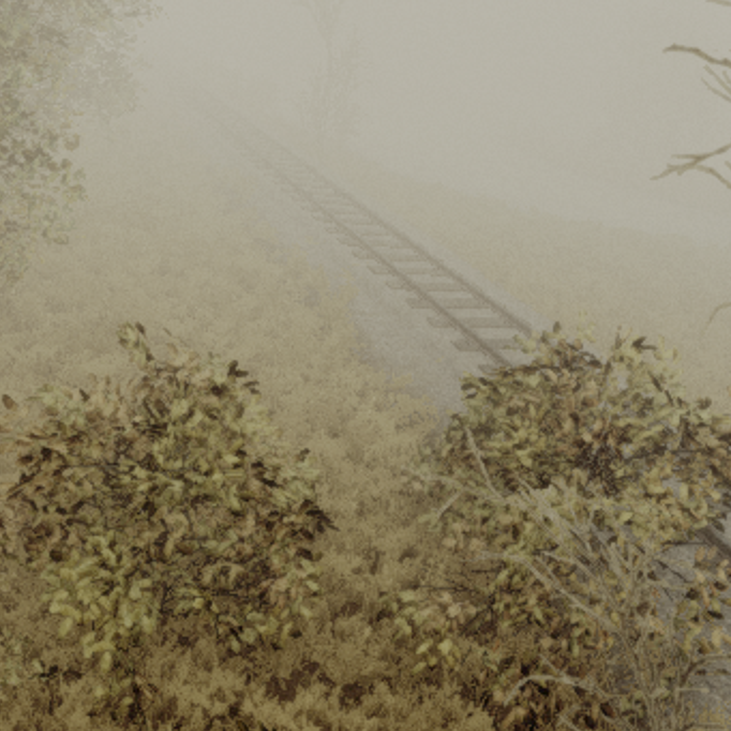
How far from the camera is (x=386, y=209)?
23501 millimetres

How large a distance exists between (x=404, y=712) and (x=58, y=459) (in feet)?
12.5

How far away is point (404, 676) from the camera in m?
6.72

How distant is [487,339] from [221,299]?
5222mm

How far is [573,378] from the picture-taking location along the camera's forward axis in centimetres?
621

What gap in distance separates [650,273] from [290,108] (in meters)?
33.2

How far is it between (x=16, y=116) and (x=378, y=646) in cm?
701

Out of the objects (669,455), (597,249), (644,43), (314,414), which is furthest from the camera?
(644,43)

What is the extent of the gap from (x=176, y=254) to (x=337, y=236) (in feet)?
13.7

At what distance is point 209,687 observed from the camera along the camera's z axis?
21.8ft

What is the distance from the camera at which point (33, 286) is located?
511 inches

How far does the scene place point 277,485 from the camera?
5836 mm

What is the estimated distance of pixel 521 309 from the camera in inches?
639

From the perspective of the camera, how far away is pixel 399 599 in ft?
27.2

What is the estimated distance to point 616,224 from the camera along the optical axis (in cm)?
3185

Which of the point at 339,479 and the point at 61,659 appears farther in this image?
the point at 339,479

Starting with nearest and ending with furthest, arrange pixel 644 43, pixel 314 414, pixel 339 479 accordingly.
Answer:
1. pixel 339 479
2. pixel 314 414
3. pixel 644 43

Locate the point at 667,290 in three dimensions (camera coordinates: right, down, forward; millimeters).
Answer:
(9433, -2411, 20573)

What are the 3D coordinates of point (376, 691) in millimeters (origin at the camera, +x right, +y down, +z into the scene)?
(135, 2987, 6946)

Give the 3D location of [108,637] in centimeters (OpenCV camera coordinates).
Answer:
(-186, 193, 551)

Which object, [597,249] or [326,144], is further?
[326,144]
